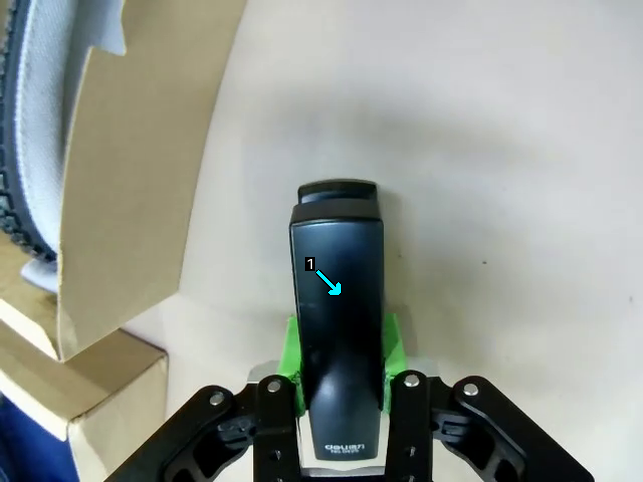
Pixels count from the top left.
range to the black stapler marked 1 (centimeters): 10.9
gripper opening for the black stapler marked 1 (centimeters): 2.6
